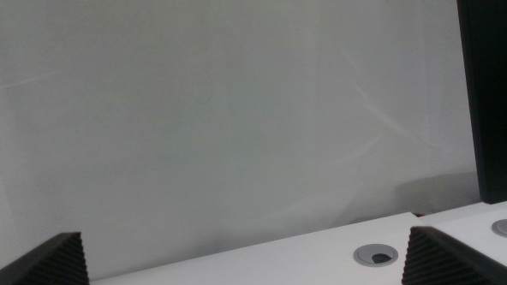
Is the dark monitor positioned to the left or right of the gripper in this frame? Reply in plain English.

Right, that's it.

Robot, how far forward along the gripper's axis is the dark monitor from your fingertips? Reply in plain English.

321 mm from the fingertips.

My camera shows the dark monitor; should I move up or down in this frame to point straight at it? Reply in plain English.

The gripper should go up.

